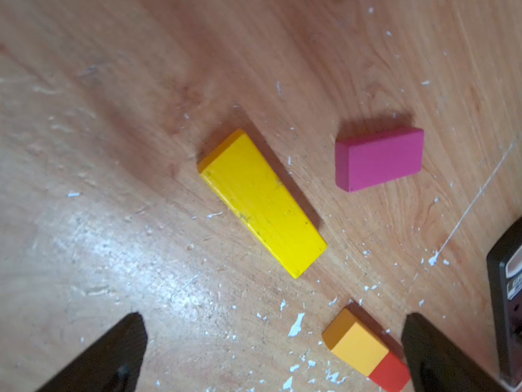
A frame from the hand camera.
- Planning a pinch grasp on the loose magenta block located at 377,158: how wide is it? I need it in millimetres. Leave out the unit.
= 31
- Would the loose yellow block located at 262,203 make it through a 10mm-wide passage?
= Nope.
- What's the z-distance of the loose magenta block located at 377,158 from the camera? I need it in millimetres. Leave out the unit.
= 165
